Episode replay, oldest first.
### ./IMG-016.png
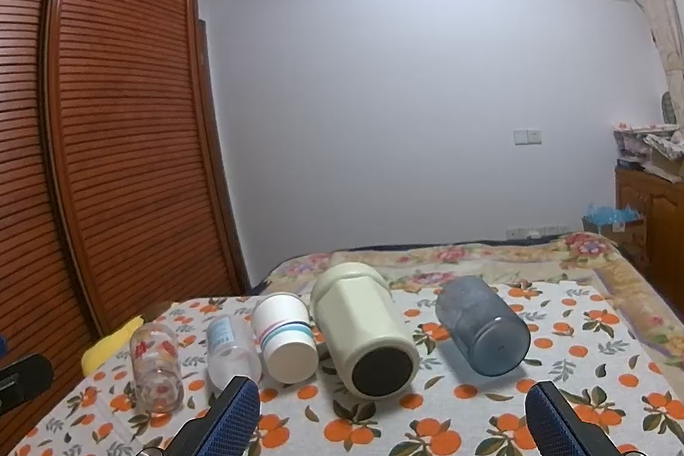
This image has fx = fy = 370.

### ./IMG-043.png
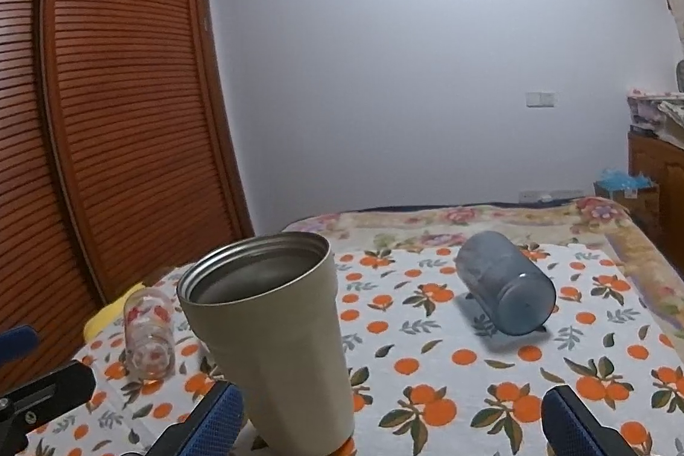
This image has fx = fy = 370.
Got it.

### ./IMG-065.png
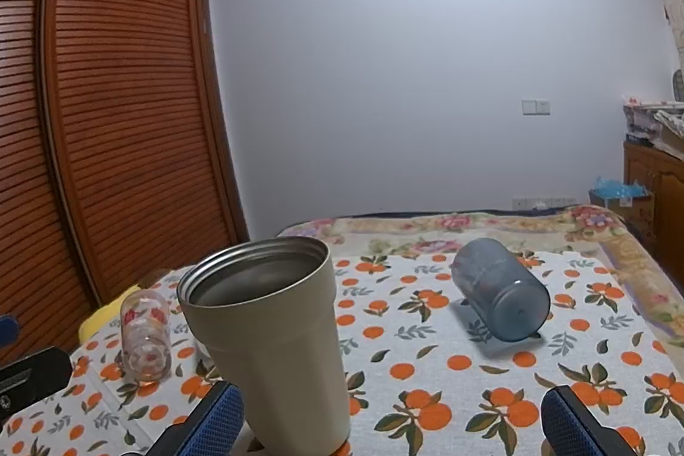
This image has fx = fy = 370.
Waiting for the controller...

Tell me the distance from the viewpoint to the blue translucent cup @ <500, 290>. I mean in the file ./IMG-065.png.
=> approx. 299 mm
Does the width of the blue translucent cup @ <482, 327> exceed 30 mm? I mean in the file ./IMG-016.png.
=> yes
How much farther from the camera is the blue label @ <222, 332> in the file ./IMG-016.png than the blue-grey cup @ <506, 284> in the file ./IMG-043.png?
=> 57 mm
